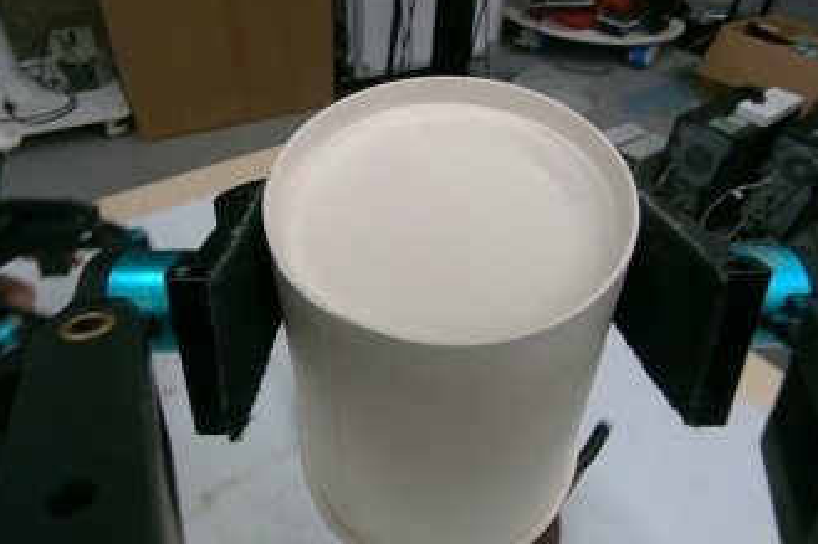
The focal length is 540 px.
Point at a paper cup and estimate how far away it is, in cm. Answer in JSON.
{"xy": [453, 202], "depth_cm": 9.3}
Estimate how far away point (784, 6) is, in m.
2.632
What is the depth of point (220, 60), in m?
1.903
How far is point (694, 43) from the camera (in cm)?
278.1
